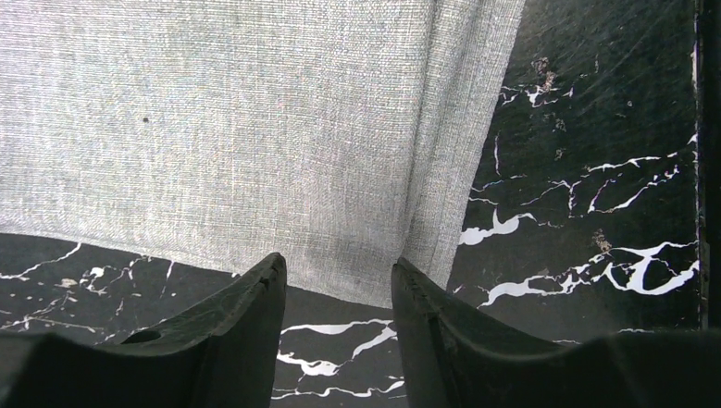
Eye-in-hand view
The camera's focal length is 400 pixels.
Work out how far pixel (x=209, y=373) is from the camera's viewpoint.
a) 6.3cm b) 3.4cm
a
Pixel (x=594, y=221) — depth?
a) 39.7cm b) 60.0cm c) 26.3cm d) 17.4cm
d
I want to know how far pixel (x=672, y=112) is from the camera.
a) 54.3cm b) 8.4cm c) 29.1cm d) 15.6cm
d
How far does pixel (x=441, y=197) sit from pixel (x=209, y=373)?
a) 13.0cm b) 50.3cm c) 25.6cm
a
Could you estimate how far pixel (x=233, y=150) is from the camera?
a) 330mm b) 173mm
b
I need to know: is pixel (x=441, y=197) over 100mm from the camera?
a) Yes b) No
a
